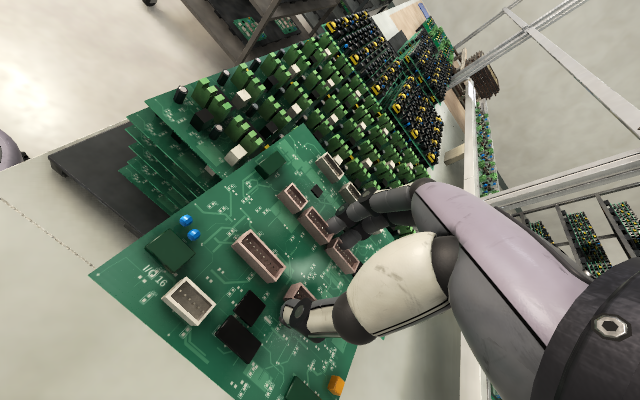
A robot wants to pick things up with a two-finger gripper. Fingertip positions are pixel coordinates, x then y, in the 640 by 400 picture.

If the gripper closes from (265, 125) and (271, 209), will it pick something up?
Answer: No

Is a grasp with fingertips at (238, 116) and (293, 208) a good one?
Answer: No

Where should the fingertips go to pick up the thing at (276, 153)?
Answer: [[228, 179], [298, 154]]

